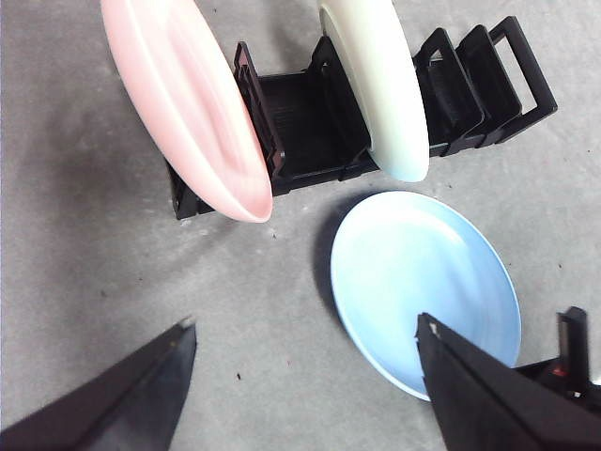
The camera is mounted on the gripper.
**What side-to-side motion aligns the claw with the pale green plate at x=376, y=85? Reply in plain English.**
To line the gripper up with the pale green plate at x=376, y=85, it needs to move 43 millimetres to the right.

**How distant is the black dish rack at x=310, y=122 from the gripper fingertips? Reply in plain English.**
The gap between the jaw tips and the black dish rack at x=310, y=122 is about 331 millimetres.

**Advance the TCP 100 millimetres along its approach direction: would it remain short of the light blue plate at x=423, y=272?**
Yes.

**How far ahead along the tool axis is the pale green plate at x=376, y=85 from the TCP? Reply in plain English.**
The gripper's remaining advance to be level with the pale green plate at x=376, y=85 is 188 millimetres.

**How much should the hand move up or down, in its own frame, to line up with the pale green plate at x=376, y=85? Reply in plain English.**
For the arm to point straight at the pale green plate at x=376, y=85, its up/down shift in the gripper's own frame is 59 millimetres up.

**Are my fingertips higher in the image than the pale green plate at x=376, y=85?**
No.

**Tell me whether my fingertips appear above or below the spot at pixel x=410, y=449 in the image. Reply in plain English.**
In the image, the fingertips are above the spot at pixel x=410, y=449.

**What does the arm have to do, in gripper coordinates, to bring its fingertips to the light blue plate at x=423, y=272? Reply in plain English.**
In the end effector's own frame, reaching the light blue plate at x=423, y=272 takes a move of 117 millimetres to the right, 127 millimetres down and 287 millimetres forward.

